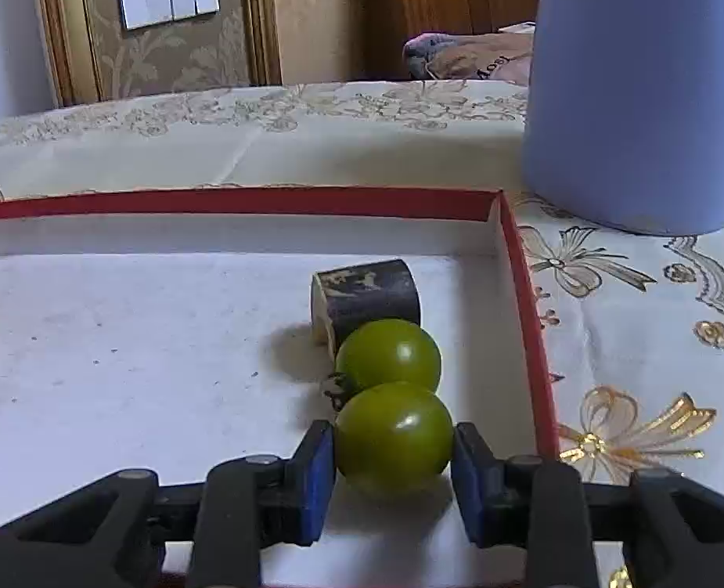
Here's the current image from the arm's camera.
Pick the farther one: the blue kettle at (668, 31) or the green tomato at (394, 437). The blue kettle, I'd say.
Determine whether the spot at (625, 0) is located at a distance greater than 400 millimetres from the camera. no
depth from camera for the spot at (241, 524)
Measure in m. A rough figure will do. The depth is 0.08 metres.
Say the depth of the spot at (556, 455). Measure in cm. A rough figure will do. Looks like 13 centimetres.
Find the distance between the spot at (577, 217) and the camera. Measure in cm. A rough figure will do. About 31 centimetres from the camera.
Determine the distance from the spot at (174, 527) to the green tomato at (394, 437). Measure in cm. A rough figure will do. Somewhere around 5 centimetres.
